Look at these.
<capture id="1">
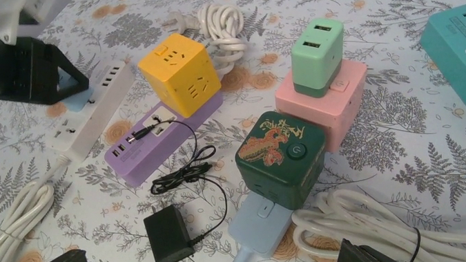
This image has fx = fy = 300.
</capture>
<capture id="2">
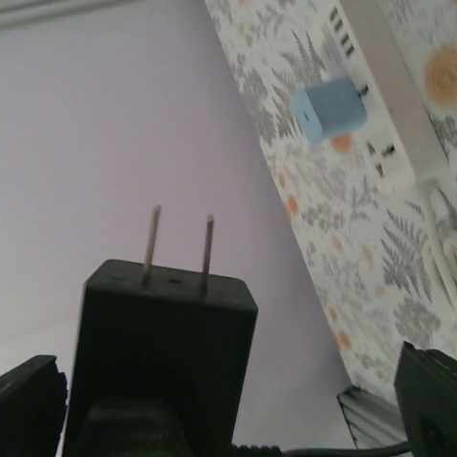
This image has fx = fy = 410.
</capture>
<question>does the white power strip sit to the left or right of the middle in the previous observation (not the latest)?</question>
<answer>Left</answer>
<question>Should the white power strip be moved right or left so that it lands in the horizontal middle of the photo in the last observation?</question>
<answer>Left</answer>
